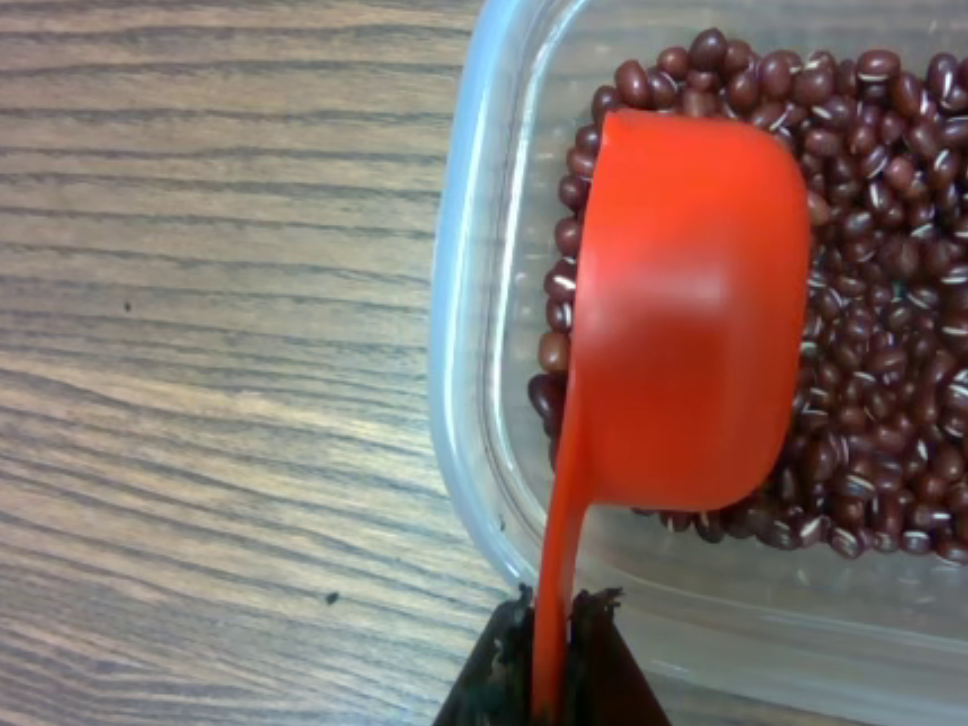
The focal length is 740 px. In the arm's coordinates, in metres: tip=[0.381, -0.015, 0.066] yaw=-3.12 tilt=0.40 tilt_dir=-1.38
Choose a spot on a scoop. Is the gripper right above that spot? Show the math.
Scoop: pixel (698, 224)
Where the gripper would land: (594, 518)
Error right in the image ≈ 0.016 m
Error up in the image ≈ 0.054 m
Image right, in the arm's axes = (cos(yaw), sin(yaw)) = (cos(-3.12), sin(-3.12)) = (-1.000, -0.022)
Image up, in the arm's axes = (-sin(yaw), cos(yaw)) = (0.022, -1.000)
Move = error right · image right + error up · image up = 0.016 · (-1.000, -0.022) + 0.054 · (0.022, -1.000) = (-0.015, -0.054) m
Goal = tip + move = (0.381, -0.015) + (-0.015, -0.054) = (0.366, -0.069) m
Length of the move = √((-0.015)² + (-0.054)²) = 0.056 m
Lined up (within 0.02 m)? 0.056 ≥ 0.02, so no
